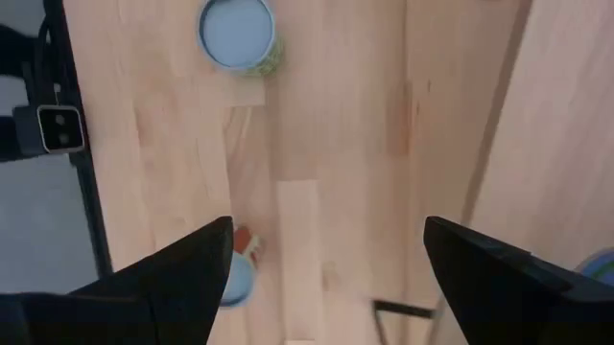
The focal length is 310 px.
sideways move to the grey-blue lid seen at [235, 27]: 3 inches to the left
Own-frame vertical end effector shift toward the grey-blue lid seen at [235, 27]: up
end effector advance needed to reach the grey-blue lid seen at [235, 27]: 7 inches
